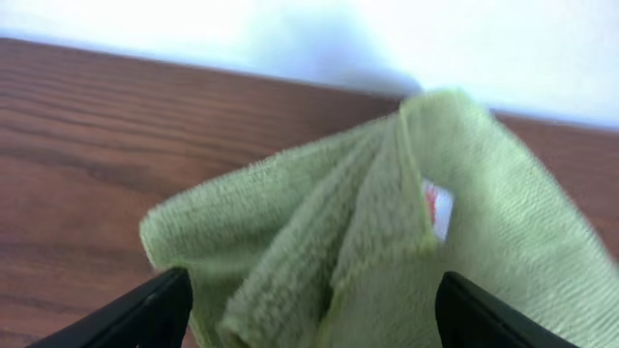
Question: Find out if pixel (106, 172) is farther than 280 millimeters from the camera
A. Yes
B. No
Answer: B

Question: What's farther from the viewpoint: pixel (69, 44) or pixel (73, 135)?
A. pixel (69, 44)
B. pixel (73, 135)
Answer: A

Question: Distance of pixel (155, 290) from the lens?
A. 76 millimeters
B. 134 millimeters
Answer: A

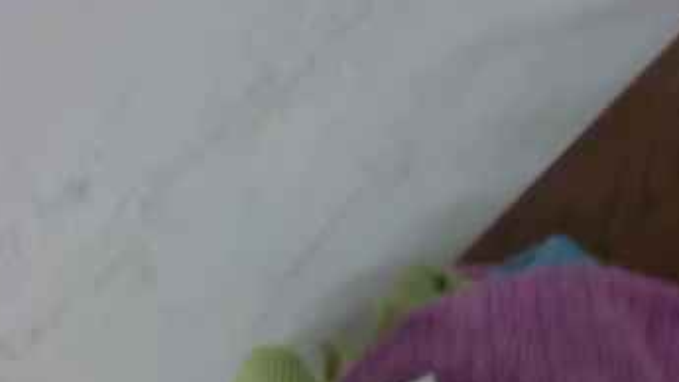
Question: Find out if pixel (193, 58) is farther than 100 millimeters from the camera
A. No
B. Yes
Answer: B

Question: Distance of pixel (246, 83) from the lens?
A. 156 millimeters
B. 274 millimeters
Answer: B

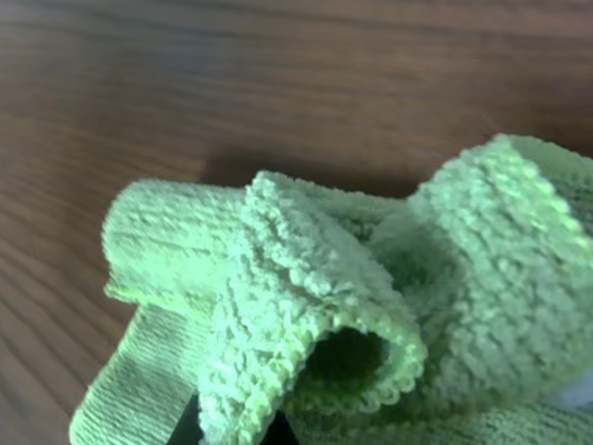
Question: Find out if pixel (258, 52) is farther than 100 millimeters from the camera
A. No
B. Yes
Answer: B

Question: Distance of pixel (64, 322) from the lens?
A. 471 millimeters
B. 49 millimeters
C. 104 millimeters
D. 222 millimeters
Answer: D

